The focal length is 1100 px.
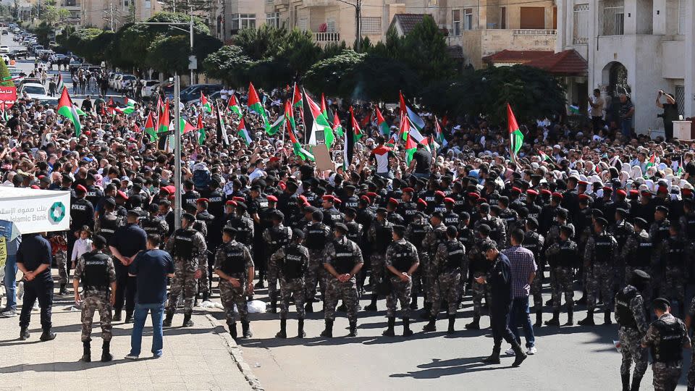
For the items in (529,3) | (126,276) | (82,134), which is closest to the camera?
(126,276)

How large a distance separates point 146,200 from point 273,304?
10.8 feet

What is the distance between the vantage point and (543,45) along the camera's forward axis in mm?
51406

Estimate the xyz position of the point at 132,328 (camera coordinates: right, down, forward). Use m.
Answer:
(-2.85, 1.76, 14.59)

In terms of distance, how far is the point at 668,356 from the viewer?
35.7 feet

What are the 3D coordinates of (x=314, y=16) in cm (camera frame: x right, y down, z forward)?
(-220, -1194, 7331)

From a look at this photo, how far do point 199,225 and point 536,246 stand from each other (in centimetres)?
495

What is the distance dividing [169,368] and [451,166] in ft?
39.9

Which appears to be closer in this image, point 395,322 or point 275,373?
point 275,373

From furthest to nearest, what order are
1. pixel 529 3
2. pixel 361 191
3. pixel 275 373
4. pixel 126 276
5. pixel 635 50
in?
pixel 529 3
pixel 635 50
pixel 361 191
pixel 126 276
pixel 275 373

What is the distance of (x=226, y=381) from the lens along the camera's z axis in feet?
40.8

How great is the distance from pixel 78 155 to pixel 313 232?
10.4 metres

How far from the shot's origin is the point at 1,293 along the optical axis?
1669 centimetres

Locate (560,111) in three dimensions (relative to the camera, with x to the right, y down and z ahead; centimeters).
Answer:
(667, -262, 3444)

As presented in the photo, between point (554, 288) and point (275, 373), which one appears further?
point (554, 288)

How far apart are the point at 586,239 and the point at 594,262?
169cm

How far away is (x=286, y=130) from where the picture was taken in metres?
33.3

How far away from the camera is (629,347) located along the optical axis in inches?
458

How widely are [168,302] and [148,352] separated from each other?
189cm

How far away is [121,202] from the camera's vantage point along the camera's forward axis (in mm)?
17484

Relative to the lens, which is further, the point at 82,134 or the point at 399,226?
the point at 82,134

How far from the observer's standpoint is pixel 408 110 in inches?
1083

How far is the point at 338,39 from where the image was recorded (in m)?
69.8
